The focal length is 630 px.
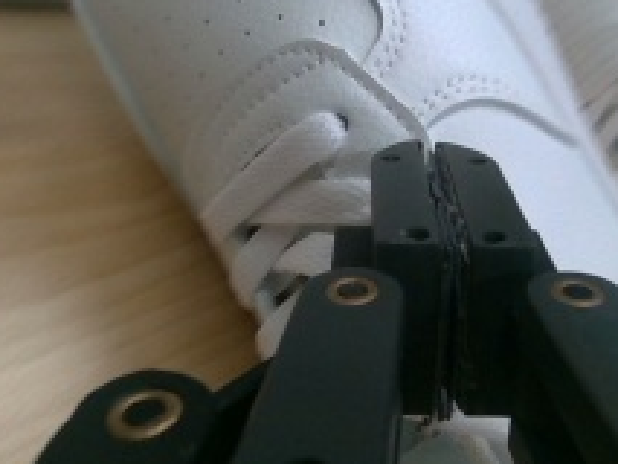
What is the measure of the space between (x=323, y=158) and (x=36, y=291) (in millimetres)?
82

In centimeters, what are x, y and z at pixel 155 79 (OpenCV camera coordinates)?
(-3.9, -4.0, 16.6)

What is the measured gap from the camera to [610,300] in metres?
0.072

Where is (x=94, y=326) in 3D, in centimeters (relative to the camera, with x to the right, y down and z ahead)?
(-5.3, 2.4, 16.7)

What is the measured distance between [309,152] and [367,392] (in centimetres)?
8.2

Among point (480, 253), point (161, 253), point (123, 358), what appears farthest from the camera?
point (161, 253)

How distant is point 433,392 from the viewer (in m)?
0.089

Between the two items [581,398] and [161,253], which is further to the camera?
[161,253]

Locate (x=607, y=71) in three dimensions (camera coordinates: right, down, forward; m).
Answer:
(0.136, -0.073, 0.268)

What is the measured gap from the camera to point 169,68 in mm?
161

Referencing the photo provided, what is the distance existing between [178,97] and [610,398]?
132 millimetres

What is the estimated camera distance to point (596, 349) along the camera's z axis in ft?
0.210

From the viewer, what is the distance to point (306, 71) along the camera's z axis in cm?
14.0

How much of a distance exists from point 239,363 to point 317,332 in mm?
112

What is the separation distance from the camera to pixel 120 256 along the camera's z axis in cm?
18.1

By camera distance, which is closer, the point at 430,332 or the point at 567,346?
the point at 567,346

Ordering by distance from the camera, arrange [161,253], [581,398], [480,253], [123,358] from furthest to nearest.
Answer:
1. [161,253]
2. [123,358]
3. [480,253]
4. [581,398]

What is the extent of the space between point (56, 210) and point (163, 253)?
0.100 feet

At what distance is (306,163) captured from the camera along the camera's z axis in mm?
137

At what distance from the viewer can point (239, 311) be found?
187 mm

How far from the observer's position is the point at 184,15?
0.155 meters

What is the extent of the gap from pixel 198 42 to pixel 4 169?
0.068 m

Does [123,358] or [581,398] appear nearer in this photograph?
[581,398]
